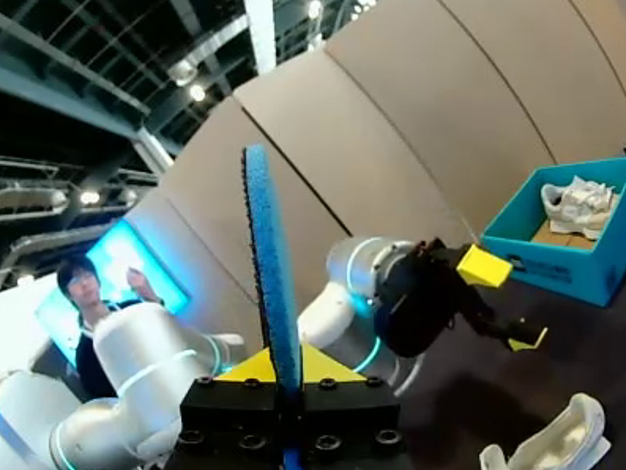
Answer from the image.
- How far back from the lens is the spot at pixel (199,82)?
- 5.76m
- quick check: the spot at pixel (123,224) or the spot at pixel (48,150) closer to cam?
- The spot at pixel (123,224)
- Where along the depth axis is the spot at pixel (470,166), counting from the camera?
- 1.91m
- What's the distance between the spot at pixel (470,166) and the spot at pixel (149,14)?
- 5.04m
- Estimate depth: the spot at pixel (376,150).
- 1.86m
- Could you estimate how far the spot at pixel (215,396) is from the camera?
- 0.08m
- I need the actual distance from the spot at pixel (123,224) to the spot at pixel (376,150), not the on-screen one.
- 1.55m
